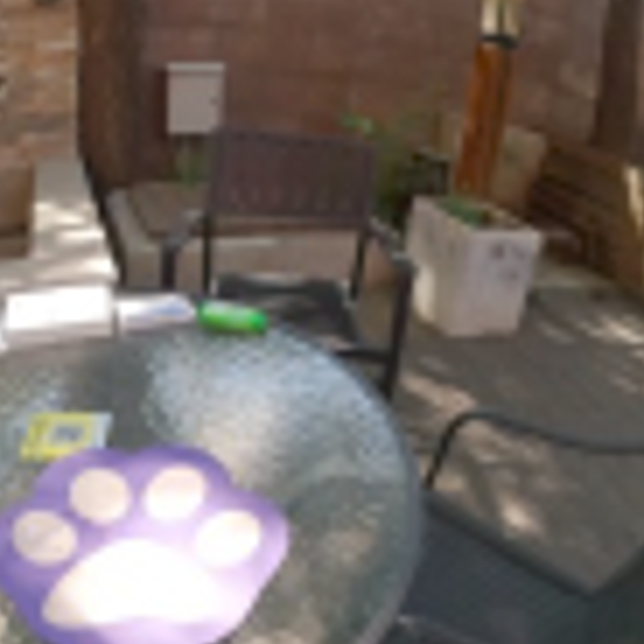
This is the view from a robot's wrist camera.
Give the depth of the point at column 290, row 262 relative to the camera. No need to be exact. around 2.8 m
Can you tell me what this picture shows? A round glass-topped table with a paw-shaped item and a few small objects sits on a patio, with dark chairs, a pale planter and a brick wall around it.
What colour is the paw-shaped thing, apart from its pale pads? Purple
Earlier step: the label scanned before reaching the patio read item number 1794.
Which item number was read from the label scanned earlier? 1794
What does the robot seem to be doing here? Possibly handling items on a patio table
